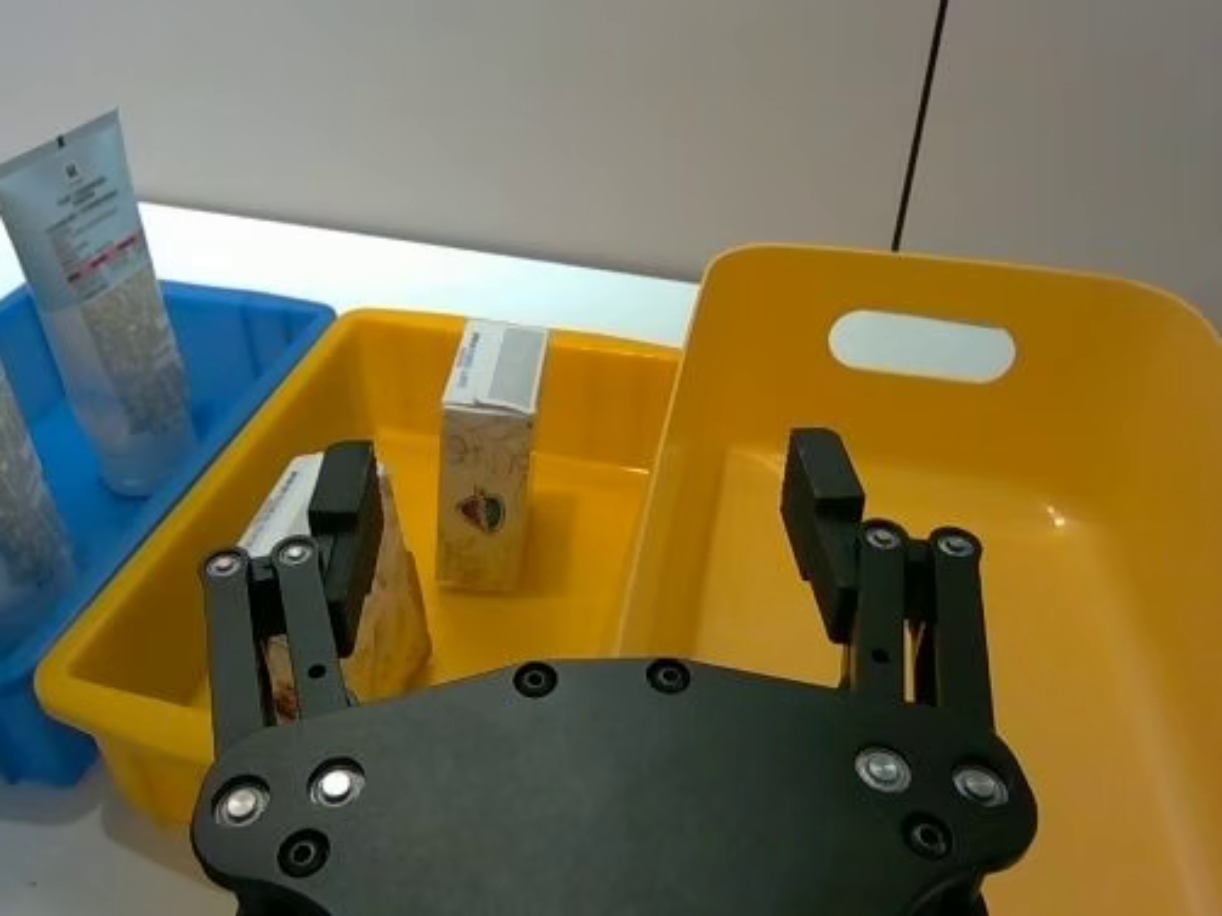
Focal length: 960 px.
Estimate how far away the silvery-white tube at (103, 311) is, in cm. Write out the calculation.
Actual size ≈ 5.0 cm
Edges: (44, 331), (159, 293)
Size in the image = √((159 − 44)² + (331 − 293)²) = 121 px
Distance from the camera = focal length × actual size / size in the image = 960 × 5.0 / 121 = 39.7 cm
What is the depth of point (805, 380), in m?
0.46
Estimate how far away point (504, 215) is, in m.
0.65
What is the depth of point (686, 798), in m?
0.10
